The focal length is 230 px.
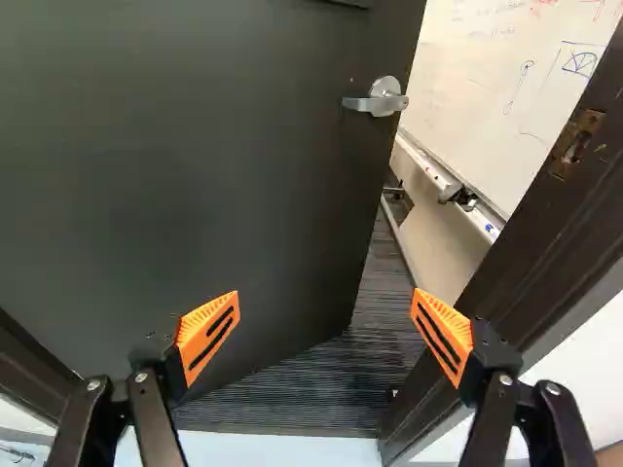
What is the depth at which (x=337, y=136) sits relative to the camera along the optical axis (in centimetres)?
55.3

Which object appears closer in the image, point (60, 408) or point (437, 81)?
point (60, 408)

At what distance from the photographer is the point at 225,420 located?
2.753ft

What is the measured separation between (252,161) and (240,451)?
962 mm

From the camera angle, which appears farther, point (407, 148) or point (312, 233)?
point (407, 148)

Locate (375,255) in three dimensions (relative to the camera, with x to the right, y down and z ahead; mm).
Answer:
(387, 86, 1628)

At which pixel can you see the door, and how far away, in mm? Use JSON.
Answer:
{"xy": [244, 195], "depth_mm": 532}

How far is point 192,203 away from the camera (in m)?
0.492

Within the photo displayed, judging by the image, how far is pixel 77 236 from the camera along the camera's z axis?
43.0 cm

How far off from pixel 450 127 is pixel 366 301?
94.8 cm

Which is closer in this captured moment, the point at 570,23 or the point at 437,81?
the point at 570,23

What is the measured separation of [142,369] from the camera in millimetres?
103

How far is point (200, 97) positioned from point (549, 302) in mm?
593

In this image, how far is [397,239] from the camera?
1.674m

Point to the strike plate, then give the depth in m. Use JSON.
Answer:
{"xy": [576, 145], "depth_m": 0.238}

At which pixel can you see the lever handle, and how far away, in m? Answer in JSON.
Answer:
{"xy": [380, 100], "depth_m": 0.481}

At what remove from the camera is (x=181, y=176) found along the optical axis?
0.454 meters

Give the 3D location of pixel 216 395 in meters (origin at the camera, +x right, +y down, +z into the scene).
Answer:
(-0.404, 0.597, 0.899)

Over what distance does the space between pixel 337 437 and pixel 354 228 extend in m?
0.767

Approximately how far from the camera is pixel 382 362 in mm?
1042
